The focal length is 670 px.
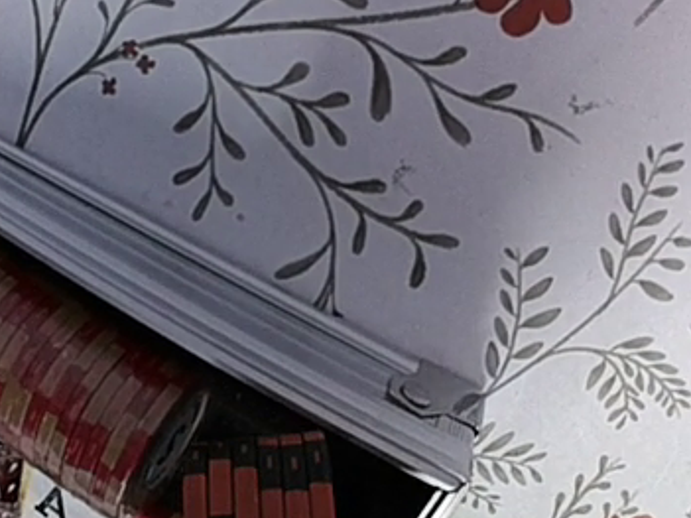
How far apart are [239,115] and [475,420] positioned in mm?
77

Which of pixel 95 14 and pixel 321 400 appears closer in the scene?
pixel 321 400

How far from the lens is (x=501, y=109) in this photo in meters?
0.117

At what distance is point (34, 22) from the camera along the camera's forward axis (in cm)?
13.7

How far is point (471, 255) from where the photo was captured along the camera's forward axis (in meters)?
0.127

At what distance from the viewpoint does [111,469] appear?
0.110 m

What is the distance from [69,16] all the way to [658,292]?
5.35 inches

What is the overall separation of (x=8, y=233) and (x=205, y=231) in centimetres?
4.2

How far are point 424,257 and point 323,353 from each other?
0.090ft

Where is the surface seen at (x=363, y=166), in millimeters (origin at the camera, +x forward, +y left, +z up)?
(127, -3, 18)

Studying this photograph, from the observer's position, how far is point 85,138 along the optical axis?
0.142m

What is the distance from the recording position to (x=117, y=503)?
0.111 m

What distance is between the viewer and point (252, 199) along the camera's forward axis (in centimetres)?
13.6

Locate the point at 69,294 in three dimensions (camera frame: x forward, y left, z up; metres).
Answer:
(0.125, 0.054, -0.007)

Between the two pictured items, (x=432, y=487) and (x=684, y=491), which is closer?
(x=432, y=487)

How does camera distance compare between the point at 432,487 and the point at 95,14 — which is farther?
the point at 95,14

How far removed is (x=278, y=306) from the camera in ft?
0.440

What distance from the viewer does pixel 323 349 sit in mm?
123

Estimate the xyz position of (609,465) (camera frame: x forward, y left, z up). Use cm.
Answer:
(13.1, -5.7, -4.3)

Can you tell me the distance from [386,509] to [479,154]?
0.212ft
